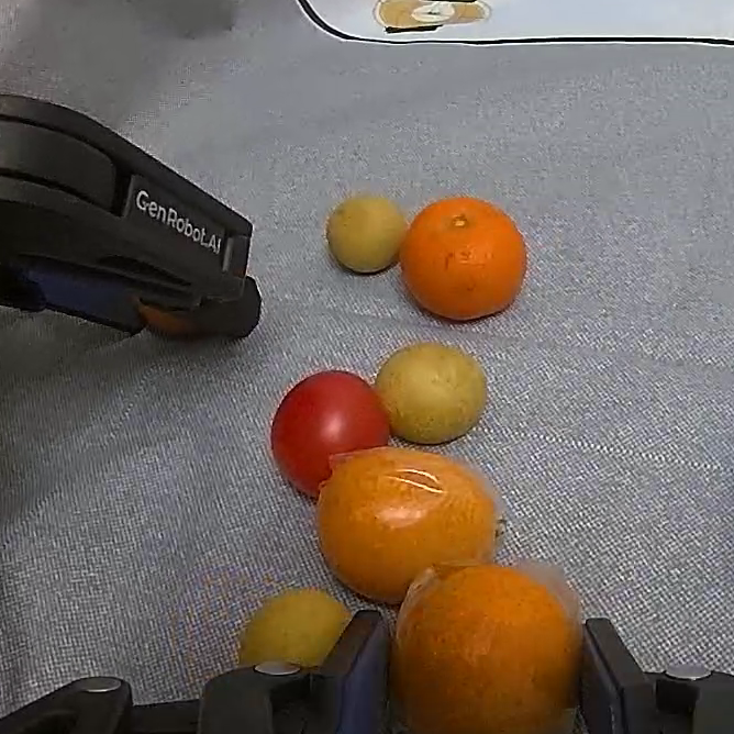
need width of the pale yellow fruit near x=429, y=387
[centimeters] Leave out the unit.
2.7
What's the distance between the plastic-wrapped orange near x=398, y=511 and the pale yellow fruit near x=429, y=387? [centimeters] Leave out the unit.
4.5
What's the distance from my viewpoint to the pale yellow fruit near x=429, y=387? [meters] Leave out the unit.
0.208
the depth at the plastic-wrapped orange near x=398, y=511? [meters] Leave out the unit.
0.173
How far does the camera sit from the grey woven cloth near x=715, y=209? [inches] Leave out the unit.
10.7
